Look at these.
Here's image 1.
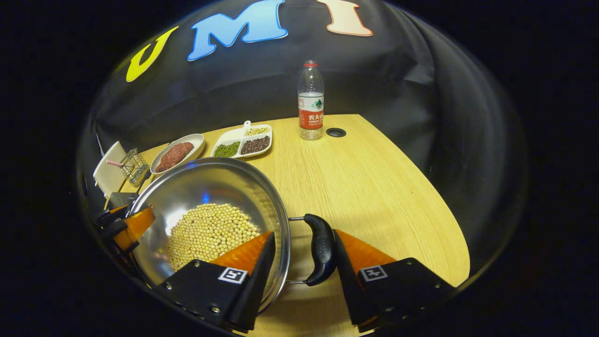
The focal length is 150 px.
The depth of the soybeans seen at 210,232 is 177 millimetres.
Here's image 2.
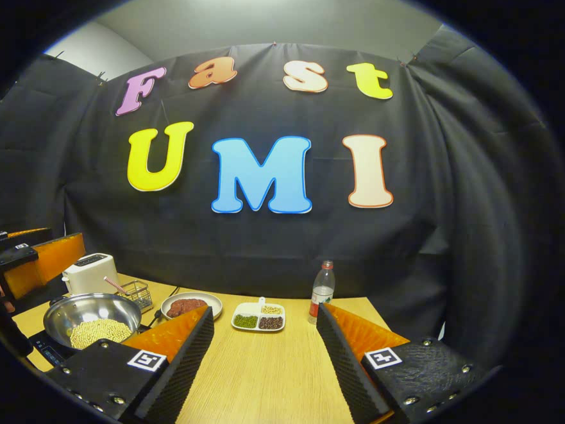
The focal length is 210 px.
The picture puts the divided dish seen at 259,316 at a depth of 556 millimetres.
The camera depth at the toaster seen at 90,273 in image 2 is 422 millimetres.
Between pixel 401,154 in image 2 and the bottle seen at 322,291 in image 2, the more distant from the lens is pixel 401,154 in image 2.
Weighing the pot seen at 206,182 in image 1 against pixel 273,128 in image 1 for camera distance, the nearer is the pot seen at 206,182 in image 1.
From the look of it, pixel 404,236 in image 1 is 166 millimetres from the camera.
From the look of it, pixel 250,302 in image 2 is 664 millimetres from the camera.
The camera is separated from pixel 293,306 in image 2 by 645 millimetres.
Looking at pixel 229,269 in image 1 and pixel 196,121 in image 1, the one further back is pixel 196,121 in image 1.
